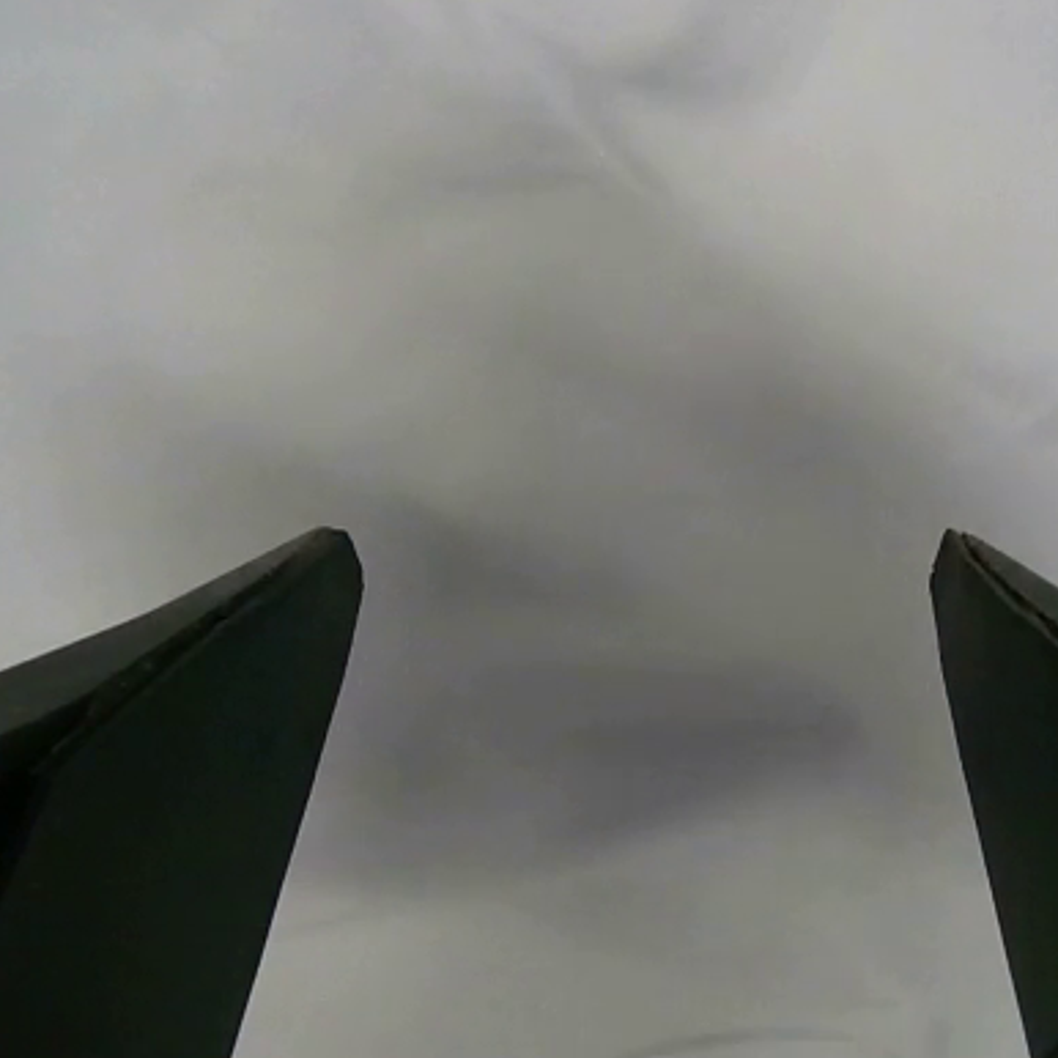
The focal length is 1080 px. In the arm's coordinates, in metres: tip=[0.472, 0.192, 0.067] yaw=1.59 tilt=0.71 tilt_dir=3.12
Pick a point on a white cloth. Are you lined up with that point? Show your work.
White cloth: pixel (842, 160)
Where the gripper would land if it went straight down: (644, 480)
Gap right in the image ~ 0.034 m
Gap up in the image ~ 0.057 m
Image right, in the arm's axes = (cos(yaw), sin(yaw)) = (cos(1.59), sin(1.59)) = (-0.019, 1.000)
Image up, in the arm's axes = (-sin(yaw), cos(yaw)) = (-1.000, -0.019)
Move = gap right * image right + gap up * image up = 0.034 * (-0.019, 1.000) + 0.057 * (-1.000, -0.019) = (-0.058, 0.033) m
Goal = tip + move = (0.472, 0.192) + (-0.058, 0.033) = (0.414, 0.225) m
Length of the move = sqrt((-0.058)**2 + 0.033**2) = 0.067 m
Lined up (within 0.02 m)? 0.067 >= 0.02, so no
